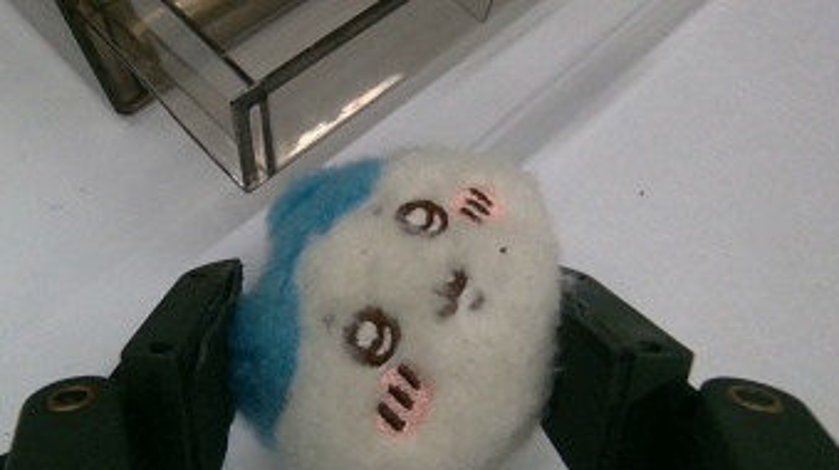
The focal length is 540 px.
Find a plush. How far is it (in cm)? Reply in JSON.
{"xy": [404, 335], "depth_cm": 6.8}
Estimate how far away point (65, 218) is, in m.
0.154
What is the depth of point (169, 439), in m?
0.071
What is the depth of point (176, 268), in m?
0.148
